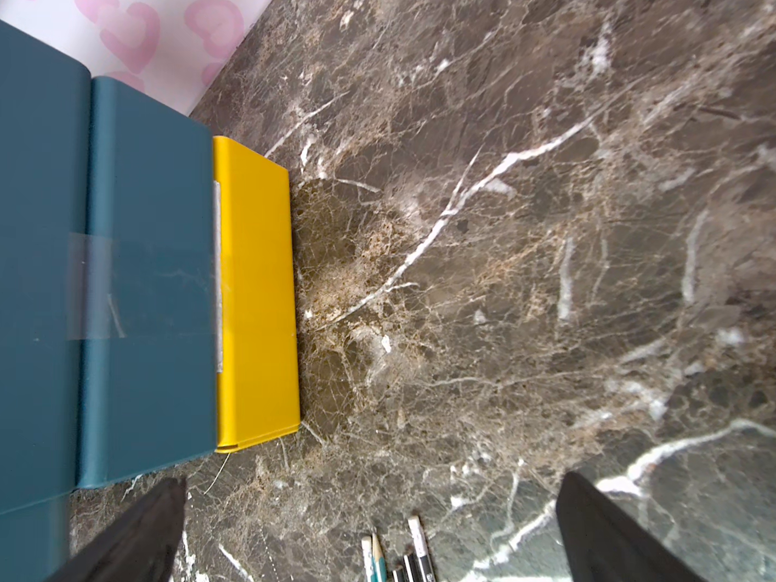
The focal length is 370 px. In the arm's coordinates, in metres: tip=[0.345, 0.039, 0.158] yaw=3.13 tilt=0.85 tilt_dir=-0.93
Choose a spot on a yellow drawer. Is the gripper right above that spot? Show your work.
Yellow drawer: pixel (258, 291)
Going straight down, the gripper lands at: (507, 423)
Error right in the image ≈ -0.158 m
Error up in the image ≈ 0.078 m
Image right, in the arm's axes = (cos(yaw), sin(yaw)) = (cos(3.13), sin(3.13)) = (-1.000, 0.012)
Image up, in the arm's axes = (-sin(yaw), cos(yaw)) = (-0.012, -1.000)
Move = error right × image right + error up × image up = -0.158 × (-1.000, 0.012) + 0.078 × (-0.012, -1.000) = (0.157, -0.080) m
Target = tip + move = (0.345, 0.039) + (0.157, -0.080) = (0.502, -0.041) m
Length of the move = √(0.157² + (-0.080)²) = 0.176 m
Lined up (within 0.02 m)? 0.176 ≥ 0.02, so no
